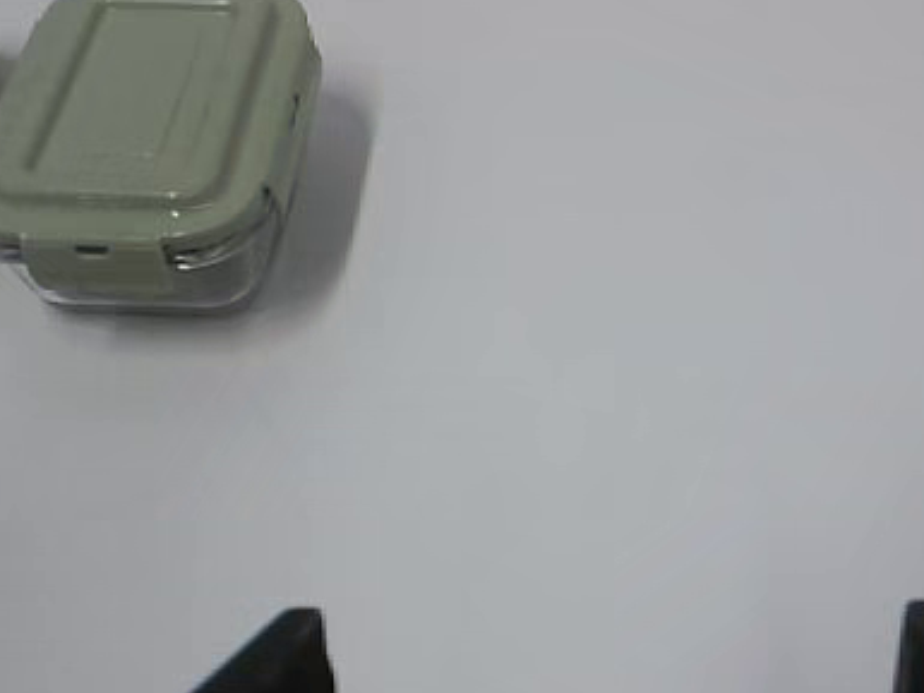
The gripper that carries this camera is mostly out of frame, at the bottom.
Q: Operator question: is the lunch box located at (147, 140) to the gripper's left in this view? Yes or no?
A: Yes
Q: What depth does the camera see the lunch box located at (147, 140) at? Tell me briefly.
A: I'd estimate 16.3 inches.
